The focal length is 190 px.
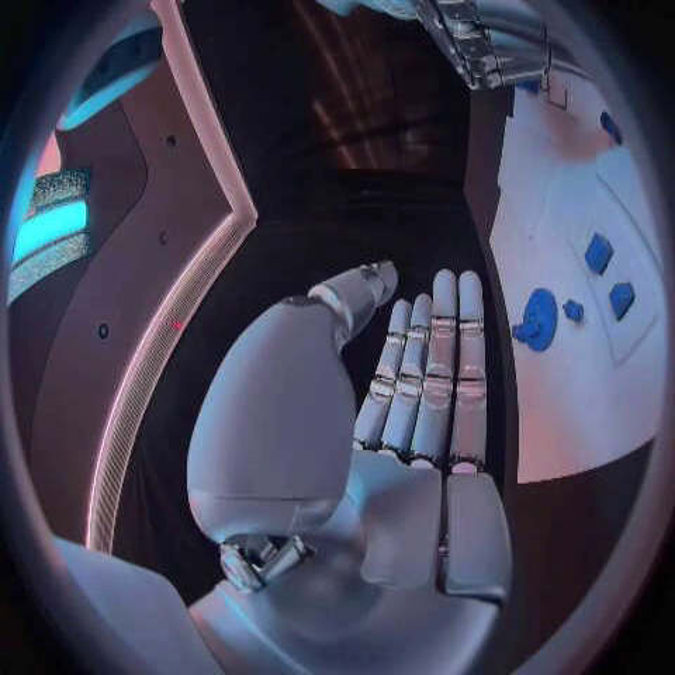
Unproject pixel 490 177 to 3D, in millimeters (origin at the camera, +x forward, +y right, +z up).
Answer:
(280, 333, 279)

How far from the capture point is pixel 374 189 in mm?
1136

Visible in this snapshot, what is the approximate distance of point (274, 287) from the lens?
1.111m

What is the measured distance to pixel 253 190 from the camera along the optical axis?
1548 millimetres

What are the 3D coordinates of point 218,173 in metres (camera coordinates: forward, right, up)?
(1.213, -1.040, 1.123)

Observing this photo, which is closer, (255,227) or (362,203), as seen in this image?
(362,203)

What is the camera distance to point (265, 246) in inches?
53.39

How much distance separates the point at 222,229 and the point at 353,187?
1147mm

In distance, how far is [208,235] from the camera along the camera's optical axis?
1297 millimetres

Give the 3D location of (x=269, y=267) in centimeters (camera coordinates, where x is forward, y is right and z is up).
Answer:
(121.8, -48.1, 37.5)

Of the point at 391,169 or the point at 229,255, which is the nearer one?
the point at 391,169

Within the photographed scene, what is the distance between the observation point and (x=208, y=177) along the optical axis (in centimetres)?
115.4

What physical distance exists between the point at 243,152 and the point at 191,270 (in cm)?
99.7

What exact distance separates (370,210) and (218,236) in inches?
50.30

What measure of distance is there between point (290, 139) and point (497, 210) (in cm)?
152.0

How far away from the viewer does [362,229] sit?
102.0 centimetres

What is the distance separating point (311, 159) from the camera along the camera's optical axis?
120.4cm

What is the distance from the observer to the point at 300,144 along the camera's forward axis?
1151mm

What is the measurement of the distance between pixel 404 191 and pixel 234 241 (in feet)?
4.760

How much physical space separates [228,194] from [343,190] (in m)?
1.036
